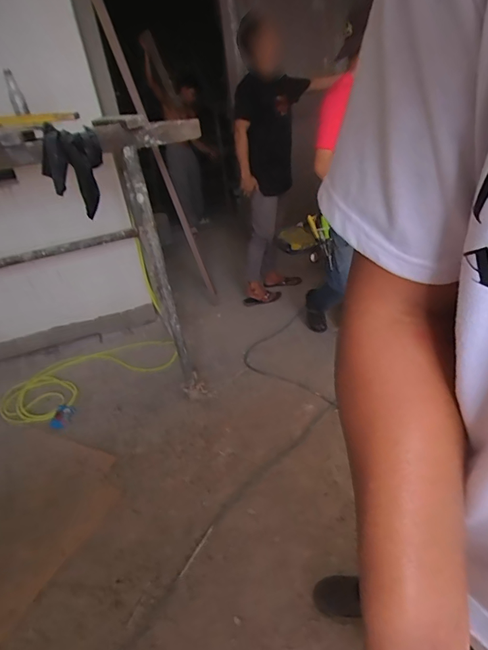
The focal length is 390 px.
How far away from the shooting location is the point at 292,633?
1.067 meters

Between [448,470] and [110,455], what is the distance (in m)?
1.672

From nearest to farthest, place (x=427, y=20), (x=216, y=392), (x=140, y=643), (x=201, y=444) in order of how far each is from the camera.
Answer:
(x=427, y=20)
(x=140, y=643)
(x=201, y=444)
(x=216, y=392)

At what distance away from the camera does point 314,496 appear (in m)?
1.407

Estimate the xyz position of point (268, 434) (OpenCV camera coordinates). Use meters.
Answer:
(0.108, 0.481, 1.699)

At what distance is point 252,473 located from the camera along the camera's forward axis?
5.023 ft

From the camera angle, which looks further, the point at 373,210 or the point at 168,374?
the point at 168,374

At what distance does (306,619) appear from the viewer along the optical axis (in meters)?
1.090

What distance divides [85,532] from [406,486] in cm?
141.6

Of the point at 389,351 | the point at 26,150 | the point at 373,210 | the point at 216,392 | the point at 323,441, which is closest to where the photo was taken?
the point at 373,210

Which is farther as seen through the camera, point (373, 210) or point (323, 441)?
point (323, 441)

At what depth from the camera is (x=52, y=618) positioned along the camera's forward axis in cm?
114.7

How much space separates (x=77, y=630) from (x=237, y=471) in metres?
0.693

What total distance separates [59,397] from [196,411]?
0.695 metres

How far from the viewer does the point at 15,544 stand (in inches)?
51.49

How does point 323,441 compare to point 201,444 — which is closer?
point 323,441

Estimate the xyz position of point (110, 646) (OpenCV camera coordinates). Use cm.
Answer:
(-36.4, 88.1, 106.4)

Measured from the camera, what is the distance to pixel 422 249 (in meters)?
0.230

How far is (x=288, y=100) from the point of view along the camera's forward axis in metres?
2.214

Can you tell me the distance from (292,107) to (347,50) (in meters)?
0.793

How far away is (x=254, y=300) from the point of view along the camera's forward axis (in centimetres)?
271.7

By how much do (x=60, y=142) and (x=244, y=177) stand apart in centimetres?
140.4

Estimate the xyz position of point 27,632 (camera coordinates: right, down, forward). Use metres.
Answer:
(-0.623, 0.888, 1.121)
